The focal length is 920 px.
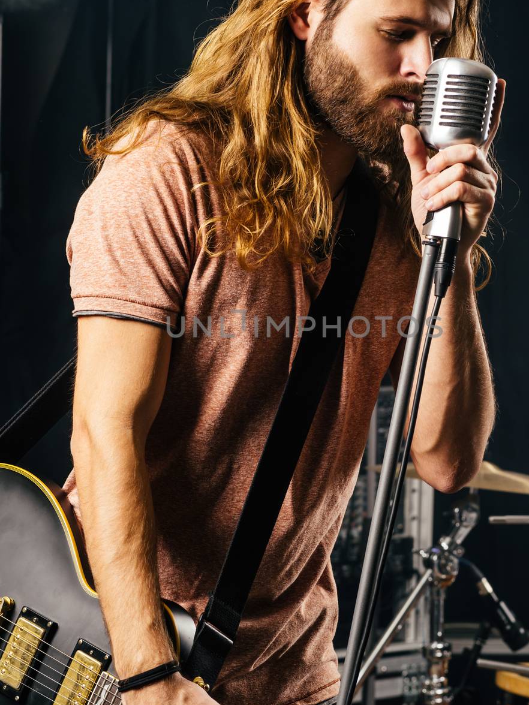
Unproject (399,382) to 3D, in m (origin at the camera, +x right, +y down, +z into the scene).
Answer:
(0.16, 0.04, 1.08)

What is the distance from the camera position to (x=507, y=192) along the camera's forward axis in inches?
151

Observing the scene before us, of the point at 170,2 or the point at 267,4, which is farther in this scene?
the point at 170,2

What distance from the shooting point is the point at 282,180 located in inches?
62.8

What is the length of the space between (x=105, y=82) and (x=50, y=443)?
1323mm

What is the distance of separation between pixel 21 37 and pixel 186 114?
1.86 m

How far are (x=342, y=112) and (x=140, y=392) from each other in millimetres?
627

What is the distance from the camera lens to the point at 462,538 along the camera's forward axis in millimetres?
3359

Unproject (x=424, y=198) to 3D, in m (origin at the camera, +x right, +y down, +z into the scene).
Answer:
(0.21, -0.20, 1.18)

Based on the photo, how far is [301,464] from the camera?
1.56 m

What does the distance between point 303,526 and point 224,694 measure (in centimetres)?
29

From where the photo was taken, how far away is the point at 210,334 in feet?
4.74

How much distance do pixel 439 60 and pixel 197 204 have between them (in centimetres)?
45

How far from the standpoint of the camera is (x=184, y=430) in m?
1.47

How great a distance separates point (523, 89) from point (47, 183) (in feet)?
6.62

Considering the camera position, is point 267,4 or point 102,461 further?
point 267,4

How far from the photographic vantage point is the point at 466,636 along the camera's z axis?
410 cm

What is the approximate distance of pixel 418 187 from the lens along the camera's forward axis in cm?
130

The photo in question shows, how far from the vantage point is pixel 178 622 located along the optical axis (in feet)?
4.42

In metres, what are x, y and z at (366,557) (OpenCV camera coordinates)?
(0.12, 0.23, 1.05)

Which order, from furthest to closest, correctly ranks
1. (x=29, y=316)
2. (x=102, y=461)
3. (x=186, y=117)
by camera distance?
(x=29, y=316), (x=186, y=117), (x=102, y=461)

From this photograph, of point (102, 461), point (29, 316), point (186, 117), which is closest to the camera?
point (102, 461)
